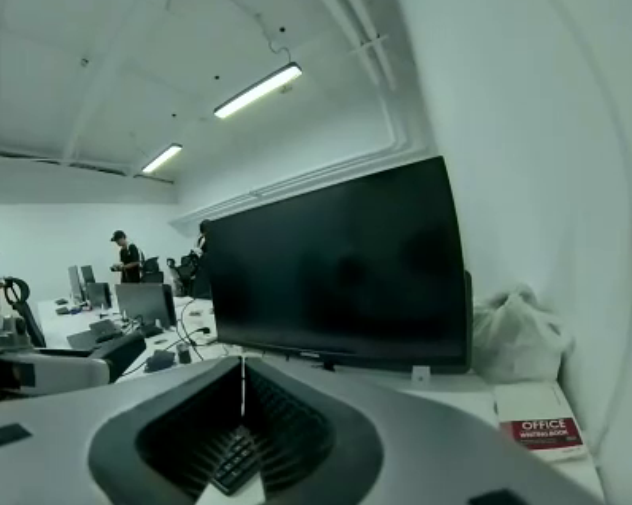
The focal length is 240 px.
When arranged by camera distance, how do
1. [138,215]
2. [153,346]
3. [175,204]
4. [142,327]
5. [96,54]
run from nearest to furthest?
[153,346]
[142,327]
[96,54]
[138,215]
[175,204]

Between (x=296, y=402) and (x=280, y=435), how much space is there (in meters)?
0.021

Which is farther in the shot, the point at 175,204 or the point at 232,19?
the point at 175,204

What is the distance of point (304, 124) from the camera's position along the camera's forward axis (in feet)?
11.093

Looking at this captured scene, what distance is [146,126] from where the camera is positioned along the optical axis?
291.2 centimetres

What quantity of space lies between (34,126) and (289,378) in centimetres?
479.0

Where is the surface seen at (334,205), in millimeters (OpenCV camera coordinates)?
(38, -91, 476)

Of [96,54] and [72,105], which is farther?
[72,105]

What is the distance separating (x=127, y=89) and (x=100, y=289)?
2.625 metres

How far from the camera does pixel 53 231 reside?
2534mm

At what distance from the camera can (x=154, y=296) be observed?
1042 millimetres

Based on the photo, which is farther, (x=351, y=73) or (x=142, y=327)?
(x=351, y=73)

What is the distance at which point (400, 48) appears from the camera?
2.205 metres

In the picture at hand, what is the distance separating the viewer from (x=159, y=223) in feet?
14.416

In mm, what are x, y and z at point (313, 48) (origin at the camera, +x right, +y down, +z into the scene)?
(114, -2405, 2343)

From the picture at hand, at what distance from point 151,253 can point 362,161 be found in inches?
170.34

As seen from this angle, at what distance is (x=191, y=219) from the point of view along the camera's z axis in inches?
183.09

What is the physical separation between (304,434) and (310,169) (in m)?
3.630

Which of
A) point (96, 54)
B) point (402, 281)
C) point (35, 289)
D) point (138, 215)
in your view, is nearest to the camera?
point (402, 281)

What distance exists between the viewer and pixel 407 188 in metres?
0.419

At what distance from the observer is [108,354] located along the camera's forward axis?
0.147m

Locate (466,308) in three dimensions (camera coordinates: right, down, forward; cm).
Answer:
(25.7, 9.5, 39.6)

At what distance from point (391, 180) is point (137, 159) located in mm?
5294
